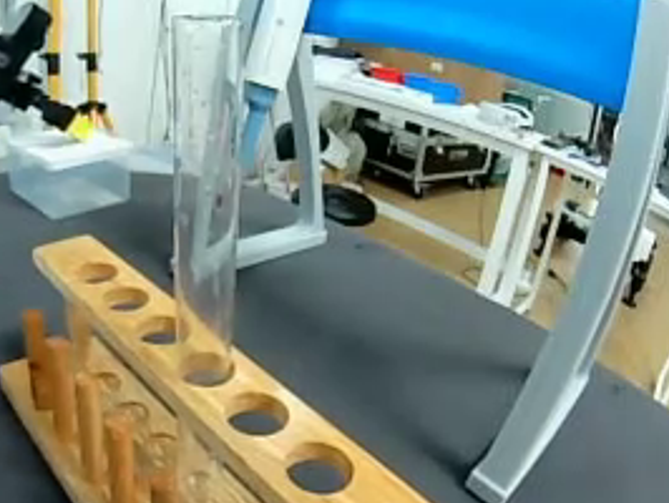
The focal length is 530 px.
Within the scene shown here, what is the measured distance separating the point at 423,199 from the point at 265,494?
3.380m

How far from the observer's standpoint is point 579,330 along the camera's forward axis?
239 millimetres

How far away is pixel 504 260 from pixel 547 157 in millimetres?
445

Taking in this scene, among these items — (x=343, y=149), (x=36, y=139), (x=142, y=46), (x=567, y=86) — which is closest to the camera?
(x=567, y=86)

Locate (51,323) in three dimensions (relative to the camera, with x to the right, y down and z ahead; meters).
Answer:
(-0.197, 0.048, 0.332)

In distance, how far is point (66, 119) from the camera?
19.17 inches

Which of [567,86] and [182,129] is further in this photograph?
[567,86]

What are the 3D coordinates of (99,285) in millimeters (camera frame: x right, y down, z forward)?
(-108, 14, 227)

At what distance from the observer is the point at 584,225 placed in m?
3.027

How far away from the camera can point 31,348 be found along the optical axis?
0.706 ft

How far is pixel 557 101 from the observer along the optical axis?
5.350m

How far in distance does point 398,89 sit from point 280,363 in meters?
1.875

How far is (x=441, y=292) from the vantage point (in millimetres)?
478

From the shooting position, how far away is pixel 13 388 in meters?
0.248

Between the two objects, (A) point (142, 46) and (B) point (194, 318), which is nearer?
(B) point (194, 318)

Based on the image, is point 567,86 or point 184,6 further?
point 184,6

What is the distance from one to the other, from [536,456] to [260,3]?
35.7 centimetres

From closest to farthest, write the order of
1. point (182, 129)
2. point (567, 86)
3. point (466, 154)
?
point (182, 129), point (567, 86), point (466, 154)

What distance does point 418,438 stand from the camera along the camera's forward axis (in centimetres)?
29.9

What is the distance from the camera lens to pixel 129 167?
0.551m

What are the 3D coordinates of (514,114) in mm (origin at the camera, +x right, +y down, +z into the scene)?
(654, -485, 1763)

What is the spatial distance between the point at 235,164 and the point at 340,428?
193 mm

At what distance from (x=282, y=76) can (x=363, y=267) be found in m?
0.209
